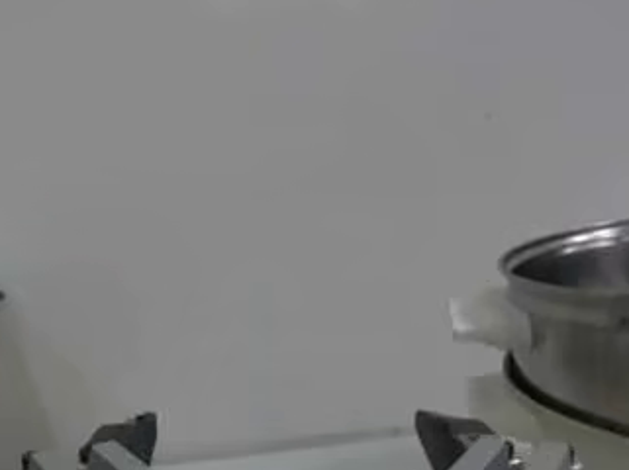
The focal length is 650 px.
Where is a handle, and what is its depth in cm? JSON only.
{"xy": [486, 320], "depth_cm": 39.6}
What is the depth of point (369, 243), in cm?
68.6
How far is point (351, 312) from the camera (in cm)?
70.1
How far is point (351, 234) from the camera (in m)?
0.686
